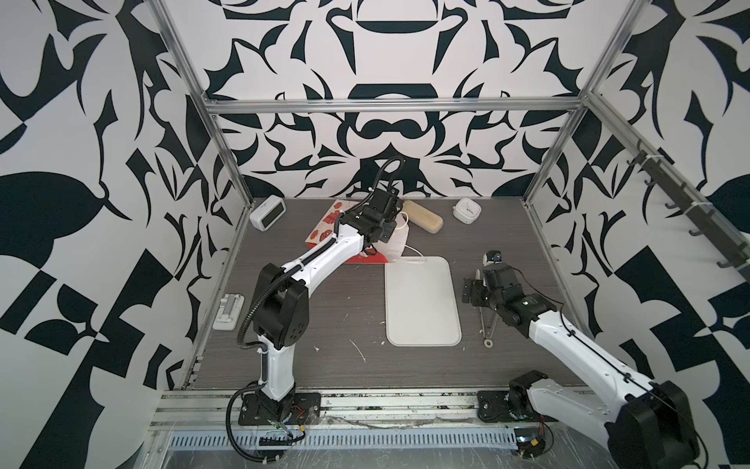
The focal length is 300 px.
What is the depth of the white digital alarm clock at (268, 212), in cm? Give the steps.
Endpoints: (254, 226), (283, 199)
Actual span ≈ 14.9 cm
Apparent span = √((283 − 254)² + (226 − 199)²) = 40 px
Distance from the camera = focal length × actual span / apparent span = 300 × 14.9 / 40 = 111.8 cm
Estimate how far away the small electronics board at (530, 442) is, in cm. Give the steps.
Endpoints: (515, 443), (545, 441)
Actual span ≈ 7.1 cm
Apparent span = √((545 − 515)² + (443 − 441)²) = 30 px
Distance from the camera = focal length × actual span / apparent span = 300 × 7.1 / 30 = 71.0 cm
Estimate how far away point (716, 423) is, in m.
0.585
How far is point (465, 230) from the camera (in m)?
1.137
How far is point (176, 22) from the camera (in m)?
0.792
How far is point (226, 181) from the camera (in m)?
1.133
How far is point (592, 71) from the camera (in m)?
0.884
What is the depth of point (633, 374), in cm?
44.3
